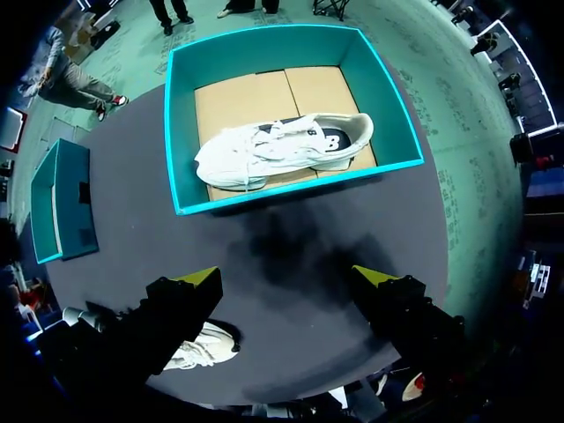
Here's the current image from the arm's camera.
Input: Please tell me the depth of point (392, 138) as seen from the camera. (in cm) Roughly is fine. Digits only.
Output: 29
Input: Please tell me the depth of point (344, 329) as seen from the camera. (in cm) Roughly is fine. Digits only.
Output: 35
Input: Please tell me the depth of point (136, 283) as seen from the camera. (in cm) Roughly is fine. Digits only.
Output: 31
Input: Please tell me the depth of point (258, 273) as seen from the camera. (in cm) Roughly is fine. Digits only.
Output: 34
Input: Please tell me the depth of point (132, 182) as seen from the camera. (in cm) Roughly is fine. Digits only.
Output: 32
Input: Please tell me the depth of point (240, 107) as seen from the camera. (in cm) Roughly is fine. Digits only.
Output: 34
